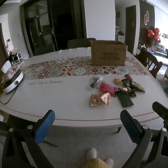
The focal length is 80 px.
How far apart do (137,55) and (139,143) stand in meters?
1.00

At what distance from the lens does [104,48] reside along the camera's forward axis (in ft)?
1.44

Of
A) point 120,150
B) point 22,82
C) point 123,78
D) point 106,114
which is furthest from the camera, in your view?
point 120,150

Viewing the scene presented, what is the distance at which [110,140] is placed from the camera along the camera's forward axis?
71.4 cm

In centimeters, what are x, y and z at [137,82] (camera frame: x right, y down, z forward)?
(30.1, -1.3, 37.5)

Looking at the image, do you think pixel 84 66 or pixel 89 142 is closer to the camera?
pixel 84 66

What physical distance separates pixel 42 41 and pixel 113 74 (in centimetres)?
196.9

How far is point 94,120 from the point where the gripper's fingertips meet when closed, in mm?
157

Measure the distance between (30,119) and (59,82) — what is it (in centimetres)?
25.2

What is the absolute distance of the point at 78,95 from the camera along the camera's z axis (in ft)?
1.14

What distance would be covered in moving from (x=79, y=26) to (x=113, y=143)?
2.11 m

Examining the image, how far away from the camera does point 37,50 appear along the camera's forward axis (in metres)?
0.95

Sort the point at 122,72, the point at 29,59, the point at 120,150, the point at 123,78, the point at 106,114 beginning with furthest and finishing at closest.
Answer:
the point at 29,59 → the point at 120,150 → the point at 122,72 → the point at 123,78 → the point at 106,114

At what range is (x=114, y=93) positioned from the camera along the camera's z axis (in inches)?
12.86

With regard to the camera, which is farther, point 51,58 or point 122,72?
point 51,58

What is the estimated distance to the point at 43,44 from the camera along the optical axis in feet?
5.45

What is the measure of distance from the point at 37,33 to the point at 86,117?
217.2 cm

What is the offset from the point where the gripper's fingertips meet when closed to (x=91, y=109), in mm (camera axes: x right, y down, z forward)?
(22, 56, 161)

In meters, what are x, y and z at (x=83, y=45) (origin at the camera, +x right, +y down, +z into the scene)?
(-0.008, -0.470, 0.907)

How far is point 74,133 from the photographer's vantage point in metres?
0.83

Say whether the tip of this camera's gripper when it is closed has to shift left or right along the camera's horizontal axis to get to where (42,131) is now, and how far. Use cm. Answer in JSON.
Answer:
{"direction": "left", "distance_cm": 5.3}

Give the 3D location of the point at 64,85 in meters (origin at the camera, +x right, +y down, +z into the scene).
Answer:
(-0.104, 0.008, 0.411)

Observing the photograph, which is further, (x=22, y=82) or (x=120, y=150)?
(x=120, y=150)

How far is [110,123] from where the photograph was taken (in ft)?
0.78

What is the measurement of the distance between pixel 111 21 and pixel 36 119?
1.83 metres

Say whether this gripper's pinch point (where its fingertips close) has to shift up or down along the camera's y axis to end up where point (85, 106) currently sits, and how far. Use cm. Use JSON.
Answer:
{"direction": "down", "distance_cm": 4.7}

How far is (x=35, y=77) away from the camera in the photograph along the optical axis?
518mm
